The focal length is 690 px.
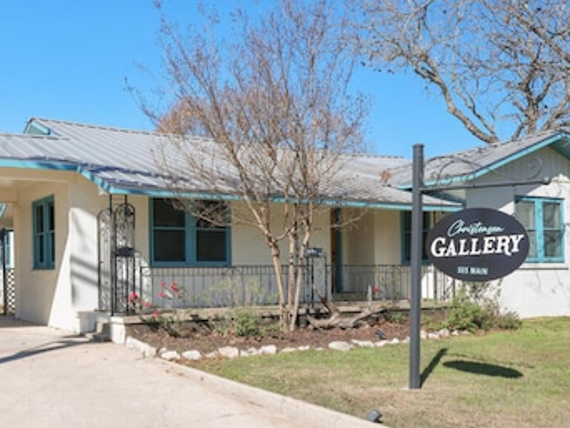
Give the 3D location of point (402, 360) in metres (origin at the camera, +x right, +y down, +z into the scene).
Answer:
(1.60, 2.03, 9.68)

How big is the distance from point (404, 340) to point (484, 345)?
4.26ft

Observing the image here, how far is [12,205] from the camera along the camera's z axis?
17.0m

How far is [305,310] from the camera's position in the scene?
12942mm

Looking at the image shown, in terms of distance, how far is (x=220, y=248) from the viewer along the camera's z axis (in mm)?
14372

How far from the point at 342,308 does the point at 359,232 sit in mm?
4272

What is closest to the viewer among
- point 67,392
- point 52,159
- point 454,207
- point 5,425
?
point 5,425

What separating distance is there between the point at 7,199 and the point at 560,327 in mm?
12624

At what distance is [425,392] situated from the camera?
7556 mm

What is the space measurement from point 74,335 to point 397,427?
7.95 m

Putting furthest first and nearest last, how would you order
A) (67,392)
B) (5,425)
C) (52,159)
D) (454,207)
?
(454,207)
(52,159)
(67,392)
(5,425)

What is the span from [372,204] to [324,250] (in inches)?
74.0

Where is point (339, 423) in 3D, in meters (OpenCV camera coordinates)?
(0.49, 1.90, 6.25)

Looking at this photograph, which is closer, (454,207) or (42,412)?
(42,412)

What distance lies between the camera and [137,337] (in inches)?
435

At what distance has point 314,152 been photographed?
11.2 m

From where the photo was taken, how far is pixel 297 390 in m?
7.50

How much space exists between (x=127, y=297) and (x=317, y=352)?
3.85 m

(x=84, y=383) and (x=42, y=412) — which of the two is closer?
(x=42, y=412)

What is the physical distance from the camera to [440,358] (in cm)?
992

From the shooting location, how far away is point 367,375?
8430 millimetres

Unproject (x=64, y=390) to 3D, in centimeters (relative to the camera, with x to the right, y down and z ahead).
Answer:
(-254, 203, 762)
